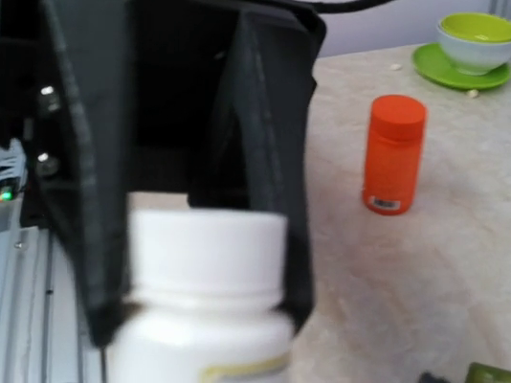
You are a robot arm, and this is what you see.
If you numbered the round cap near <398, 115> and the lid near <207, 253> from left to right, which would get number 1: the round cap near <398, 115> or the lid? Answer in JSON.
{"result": "the lid"}
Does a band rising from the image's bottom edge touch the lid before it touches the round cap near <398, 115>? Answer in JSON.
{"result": "yes"}
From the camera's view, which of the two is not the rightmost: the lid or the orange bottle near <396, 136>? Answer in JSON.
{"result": "the lid"}
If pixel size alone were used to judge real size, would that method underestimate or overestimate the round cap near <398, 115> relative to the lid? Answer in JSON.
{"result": "underestimate"}
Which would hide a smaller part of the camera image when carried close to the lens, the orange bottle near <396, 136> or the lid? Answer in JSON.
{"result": "the lid"}
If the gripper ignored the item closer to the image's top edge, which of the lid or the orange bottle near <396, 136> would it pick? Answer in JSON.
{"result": "the lid"}
